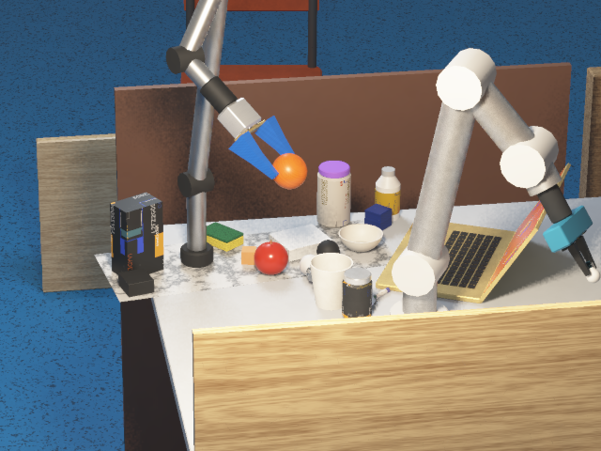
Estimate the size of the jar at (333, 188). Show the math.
True size ≈ 15.0 cm
Opposite edges: (333, 227), (334, 161)
Size in pixels = √((334 - 333)² + (227 - 161)²) = 66 px
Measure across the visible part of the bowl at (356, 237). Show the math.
True size ≈ 9.3 cm
Opposite edges: (339, 237), (381, 237)
Size in pixels = 381 - 339 = 42 px
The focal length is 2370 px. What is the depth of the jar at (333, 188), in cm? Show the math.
Depth = focal length · true size / size in pixels = 2370 · 15.0 / 66 = 538.6 cm
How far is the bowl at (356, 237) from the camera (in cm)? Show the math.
Depth = focal length · true size / size in pixels = 2370 · 9.3 / 42 = 524.8 cm
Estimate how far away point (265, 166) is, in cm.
473.8
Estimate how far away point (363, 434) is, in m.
4.30
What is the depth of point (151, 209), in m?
5.05
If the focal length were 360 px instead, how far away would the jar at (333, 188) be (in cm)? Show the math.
Depth = focal length · true size / size in pixels = 360 · 15.0 / 66 = 81.8 cm
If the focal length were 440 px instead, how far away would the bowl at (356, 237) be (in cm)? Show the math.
Depth = focal length · true size / size in pixels = 440 · 9.3 / 42 = 97.4 cm
